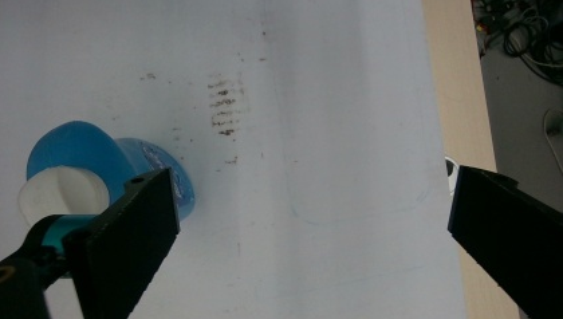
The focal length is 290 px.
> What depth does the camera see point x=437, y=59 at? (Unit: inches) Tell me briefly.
From the viewpoint of this photo, point x=437, y=59 is 15.5 in away.
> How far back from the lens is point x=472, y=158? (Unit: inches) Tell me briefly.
From the viewpoint of this photo, point x=472, y=158 is 15.5 in away.
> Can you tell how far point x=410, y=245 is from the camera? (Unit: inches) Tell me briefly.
In camera coordinates, point x=410, y=245 has a depth of 13.8 in.
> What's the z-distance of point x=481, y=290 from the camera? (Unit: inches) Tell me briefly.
Point x=481, y=290 is at a depth of 14.9 in.
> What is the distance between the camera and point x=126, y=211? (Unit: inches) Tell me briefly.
The camera is separated from point x=126, y=211 by 2.7 in.
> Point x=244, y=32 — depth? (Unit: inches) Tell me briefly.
Point x=244, y=32 sits 13.4 in from the camera.
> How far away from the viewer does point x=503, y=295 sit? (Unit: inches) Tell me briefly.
Looking through the camera, point x=503, y=295 is about 15.1 in away.
